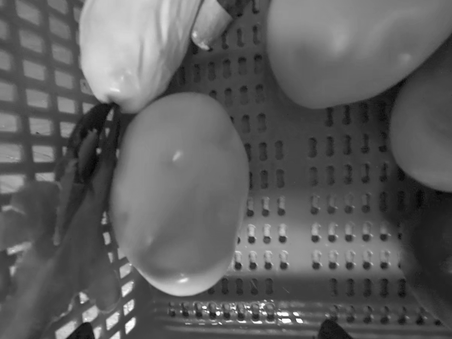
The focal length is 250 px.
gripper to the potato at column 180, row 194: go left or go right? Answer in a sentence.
The answer is left.

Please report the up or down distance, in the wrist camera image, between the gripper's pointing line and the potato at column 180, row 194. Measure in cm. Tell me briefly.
3.8 centimeters up in the tool frame.

